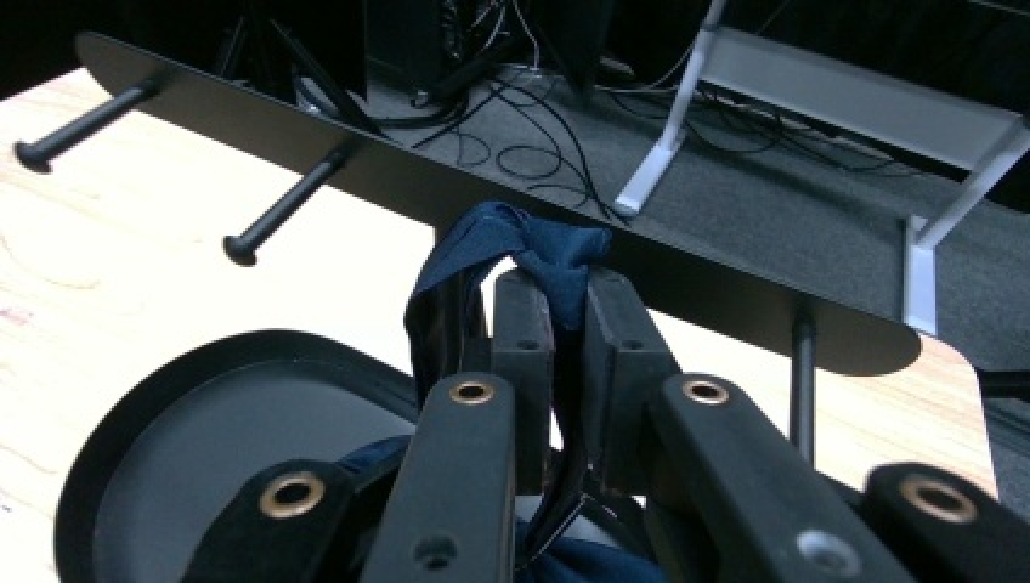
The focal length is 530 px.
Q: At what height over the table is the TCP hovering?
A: 18.7cm
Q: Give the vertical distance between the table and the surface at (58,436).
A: 0.0cm
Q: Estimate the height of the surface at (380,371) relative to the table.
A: 1.8cm
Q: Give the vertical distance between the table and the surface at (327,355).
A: 1.5cm
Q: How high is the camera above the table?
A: 27.6cm
